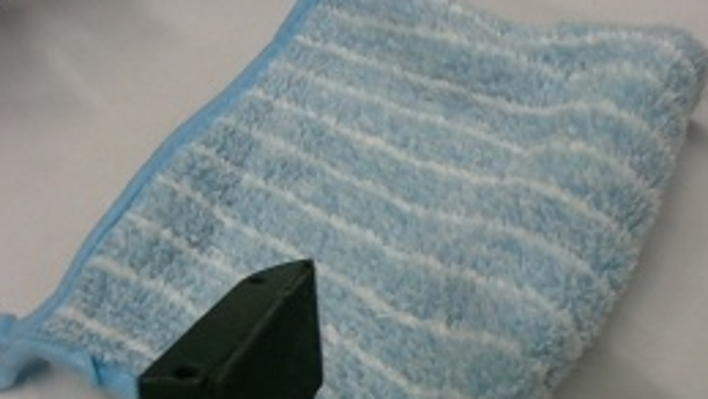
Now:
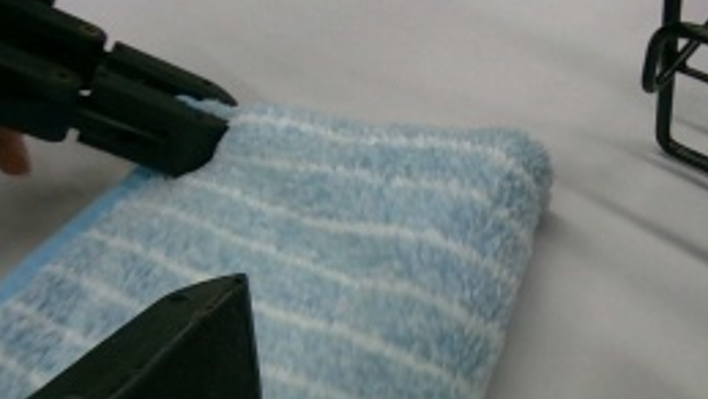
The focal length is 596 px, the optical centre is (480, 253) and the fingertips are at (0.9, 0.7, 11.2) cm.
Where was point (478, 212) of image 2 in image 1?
[650, 91]
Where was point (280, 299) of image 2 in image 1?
[450, 159]
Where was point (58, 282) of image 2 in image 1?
[232, 132]
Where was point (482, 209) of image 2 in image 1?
[654, 88]
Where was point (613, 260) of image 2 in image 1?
out of view
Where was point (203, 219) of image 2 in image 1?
[371, 94]
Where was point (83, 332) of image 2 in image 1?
[262, 176]
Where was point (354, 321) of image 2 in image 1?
[525, 178]
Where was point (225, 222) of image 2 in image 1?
[393, 96]
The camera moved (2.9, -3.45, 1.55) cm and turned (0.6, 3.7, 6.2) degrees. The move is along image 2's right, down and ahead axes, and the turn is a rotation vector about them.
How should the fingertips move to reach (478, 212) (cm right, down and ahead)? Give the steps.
In image 1: (650, 91)
Lens distortion: small
With the camera's turn undone = (650, 91) rotated by (-0.6, -3.7, -6.2) degrees = (591, 85)
Parallax in y = 85 - 212 = -127 px
Pixels from centre = 85 - 253 = -168 px
Depth = (focal length × move down - pixels from centre × move ahead) / parallax = (596 × (-3.45) - (-168) × 1.55) / (-127) = (-2056.2 - (-260.4)) / (-127) = -1795.8 / (-127) = 14.1 cm
Right of the camera = (x - centre x) × depth / focal length = (478 - 480) × 14.1 / 596 = 0.0 cm
Down from the camera = (y - centre y) × depth / focal length = (212 - 253) × 14.1 / 596 = -1.0 cm
From the fingertips = (right, down, depth) - fingertips = (0.0, -1.0, 14.1) - (0.9, 0.7, 11.2) = (-0.9, -1.7, 2.9) cm
Is that point where the fingertips would close? no
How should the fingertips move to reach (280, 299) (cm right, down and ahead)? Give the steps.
In image 1: (450, 159)
Lens distortion: small
With the camera's turn undone = (450, 159) rotated by (-0.6, -3.7, -6.2) degrees = (402, 171)
Parallax in y = 171 - 299 = -128 px
Pixels from centre = 171 - 253 = -82 px
Depth = (focal length × move down - pixels from centre × move ahead) / parallax = (596 × (-3.45) - (-82) × 1.55) / (-128) = (-2056.2 - (-127.1)) / (-128) = -1929.1 / (-128) = 15.1 cm
Right of the camera = (x - centre x) × depth / focal length = (280 - 480) × 15.1 / 596 = -5.1 cm
Down from the camera = (y - centre y) × depth / focal length = (299 - 253) × 15.1 / 596 = 1.2 cm
From the fingertips = (right, down, depth) - fingertips = (-5.1, 1.2, 15.1) - (0.9, 0.7, 11.2) = (-6.0, 0.5, 3.9) cm
Is that point where the fingertips would close? no
